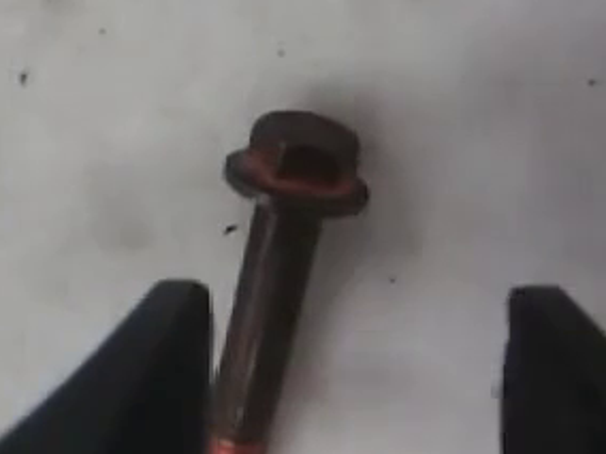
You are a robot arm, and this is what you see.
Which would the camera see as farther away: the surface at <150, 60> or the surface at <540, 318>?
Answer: the surface at <150, 60>
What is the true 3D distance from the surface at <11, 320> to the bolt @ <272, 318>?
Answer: roughly 5 centimeters
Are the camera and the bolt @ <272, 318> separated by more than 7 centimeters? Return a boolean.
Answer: true
